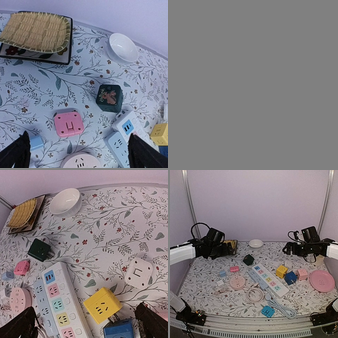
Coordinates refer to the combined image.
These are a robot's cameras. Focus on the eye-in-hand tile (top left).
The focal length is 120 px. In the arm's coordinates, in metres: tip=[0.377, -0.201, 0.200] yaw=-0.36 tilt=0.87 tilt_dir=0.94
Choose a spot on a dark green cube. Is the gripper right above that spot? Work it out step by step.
Dark green cube: at (109, 97)
Spot straight below the gripper: (55, 133)
Offset right in the picture ≈ 0.116 m
Offset up in the picture ≈ 0.082 m
Picture right, in the arm's axes = (cos(yaw), sin(yaw)) = (cos(-0.36), sin(-0.36)) = (0.936, -0.352)
Picture up, in the arm's axes = (-sin(yaw), cos(yaw)) = (0.352, 0.936)
Move = offset right · picture right + offset up · picture up = 0.116 · (0.936, -0.352) + 0.082 · (0.352, 0.936) = (0.137, 0.036) m
Target = tip + move = (0.377, -0.201) + (0.137, 0.036) = (0.514, -0.165) m
Length of the move = √(0.137² + 0.036²) = 0.142 m
Lined up (within 0.02 m)? 0.142 ≥ 0.02, so no
